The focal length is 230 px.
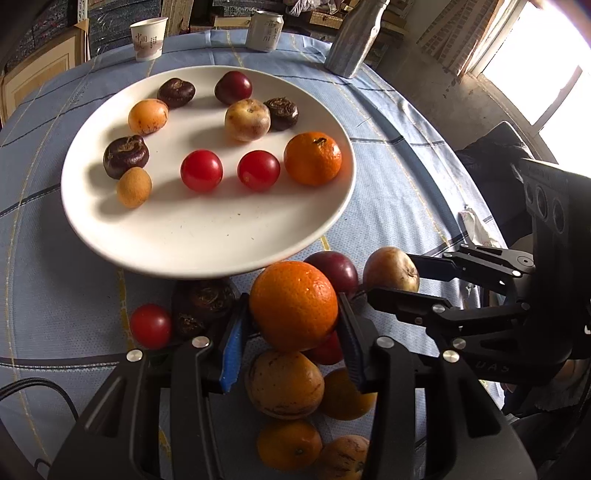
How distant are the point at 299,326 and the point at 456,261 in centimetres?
13.5

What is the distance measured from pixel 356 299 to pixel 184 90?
0.261 m

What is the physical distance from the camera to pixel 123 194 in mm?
120

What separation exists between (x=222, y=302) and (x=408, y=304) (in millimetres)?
109

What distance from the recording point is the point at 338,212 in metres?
0.147

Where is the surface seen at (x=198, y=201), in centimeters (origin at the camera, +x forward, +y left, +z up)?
(15.3, 6.8, 3.0)

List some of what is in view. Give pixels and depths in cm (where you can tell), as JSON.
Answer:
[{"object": "blue tablecloth", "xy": [399, 177], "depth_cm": 25.1}, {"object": "orange", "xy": [293, 304], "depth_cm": 9.3}, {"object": "mandarin", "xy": [313, 158], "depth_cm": 15.7}, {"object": "yellowish fruit", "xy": [284, 384], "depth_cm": 9.5}, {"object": "tan fruit", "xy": [389, 268], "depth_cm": 14.2}, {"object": "paper cup", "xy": [147, 38]}]

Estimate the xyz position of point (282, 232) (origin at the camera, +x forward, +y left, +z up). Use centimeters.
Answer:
(15.4, 0.7, 0.8)

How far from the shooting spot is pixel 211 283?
123mm

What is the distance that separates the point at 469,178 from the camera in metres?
0.304

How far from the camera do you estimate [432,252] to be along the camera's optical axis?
0.213 metres

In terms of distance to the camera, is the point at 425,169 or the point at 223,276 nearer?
the point at 223,276

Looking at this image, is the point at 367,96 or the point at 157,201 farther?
the point at 367,96

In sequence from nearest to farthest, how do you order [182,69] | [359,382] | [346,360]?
[359,382] < [346,360] < [182,69]

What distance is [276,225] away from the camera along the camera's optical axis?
0.159 m

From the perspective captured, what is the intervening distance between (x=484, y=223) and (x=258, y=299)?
367 mm

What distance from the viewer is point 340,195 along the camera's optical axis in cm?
16.0

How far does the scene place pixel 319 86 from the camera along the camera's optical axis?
0.304 meters
